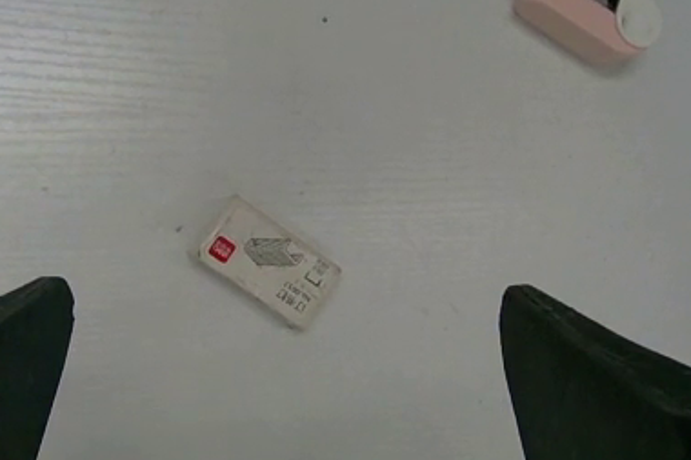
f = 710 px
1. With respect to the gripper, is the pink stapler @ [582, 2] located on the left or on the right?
Pretty sure it's right.
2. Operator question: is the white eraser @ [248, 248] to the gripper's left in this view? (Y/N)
Y
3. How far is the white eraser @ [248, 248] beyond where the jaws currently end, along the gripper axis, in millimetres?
86mm.
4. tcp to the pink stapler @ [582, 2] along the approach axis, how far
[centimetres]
Estimated 19.9cm.
